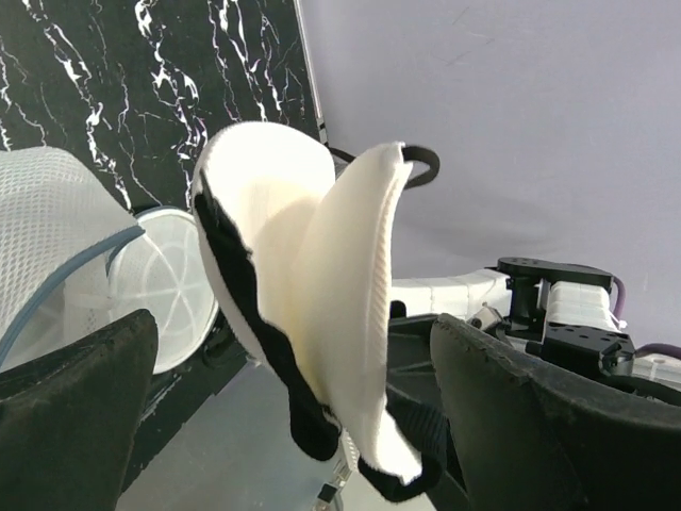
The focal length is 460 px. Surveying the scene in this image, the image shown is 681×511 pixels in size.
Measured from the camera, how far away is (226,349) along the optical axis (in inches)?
21.12

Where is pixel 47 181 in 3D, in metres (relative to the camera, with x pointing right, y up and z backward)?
(-0.171, 0.043, -0.252)

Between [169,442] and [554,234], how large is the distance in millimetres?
568

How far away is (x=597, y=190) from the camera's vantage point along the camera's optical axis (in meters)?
0.608

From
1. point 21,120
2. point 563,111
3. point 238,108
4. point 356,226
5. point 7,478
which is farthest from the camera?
point 563,111

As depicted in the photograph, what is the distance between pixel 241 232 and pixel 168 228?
0.332m

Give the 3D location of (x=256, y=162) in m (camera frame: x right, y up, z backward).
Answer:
(-0.027, 0.030, -0.146)

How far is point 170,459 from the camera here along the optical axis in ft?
1.590

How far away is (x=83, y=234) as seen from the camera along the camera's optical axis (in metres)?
0.244

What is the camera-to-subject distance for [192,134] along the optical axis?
1.509ft

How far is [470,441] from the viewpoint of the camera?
0.378ft

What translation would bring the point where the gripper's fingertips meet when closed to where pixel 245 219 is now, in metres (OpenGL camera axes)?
(-0.012, 0.029, 0.016)

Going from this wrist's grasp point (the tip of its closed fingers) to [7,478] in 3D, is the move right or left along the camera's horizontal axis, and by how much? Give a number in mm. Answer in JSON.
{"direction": "left", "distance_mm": 37}

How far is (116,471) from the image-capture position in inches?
4.29

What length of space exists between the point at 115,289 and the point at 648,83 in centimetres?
58.0

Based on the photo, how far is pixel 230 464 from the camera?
580mm

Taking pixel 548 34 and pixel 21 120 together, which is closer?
pixel 21 120

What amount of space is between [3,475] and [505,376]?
9.2cm

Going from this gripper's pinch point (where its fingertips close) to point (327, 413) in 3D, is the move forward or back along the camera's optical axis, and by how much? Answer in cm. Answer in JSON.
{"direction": "forward", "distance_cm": 1.8}

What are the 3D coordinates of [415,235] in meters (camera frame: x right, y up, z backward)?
(0.122, 0.032, -0.779)

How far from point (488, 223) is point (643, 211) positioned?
187mm

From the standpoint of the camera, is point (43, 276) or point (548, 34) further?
point (548, 34)

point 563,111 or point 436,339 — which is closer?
point 436,339

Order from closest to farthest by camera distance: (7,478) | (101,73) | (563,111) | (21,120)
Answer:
(7,478)
(21,120)
(101,73)
(563,111)

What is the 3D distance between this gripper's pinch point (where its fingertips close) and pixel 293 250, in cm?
2.4

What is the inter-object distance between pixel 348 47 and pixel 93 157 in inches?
15.97

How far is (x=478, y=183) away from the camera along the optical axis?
0.672m
